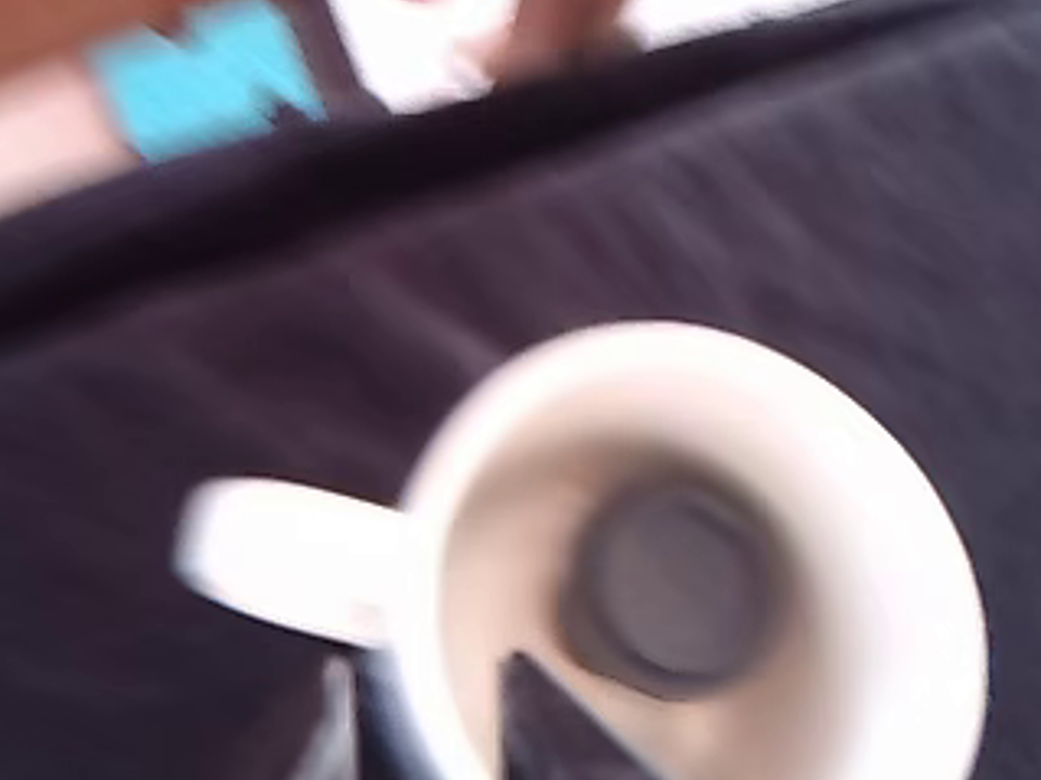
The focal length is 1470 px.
Input: If crop_x is updated from the grey coffee capsule near x=673, y=582's center x to the cup's center x, does the crop move toward the left or right?
Output: right
Input: Scanning sideways across the image, starting from which edge, right or left, would the cup turn up later?
Output: left
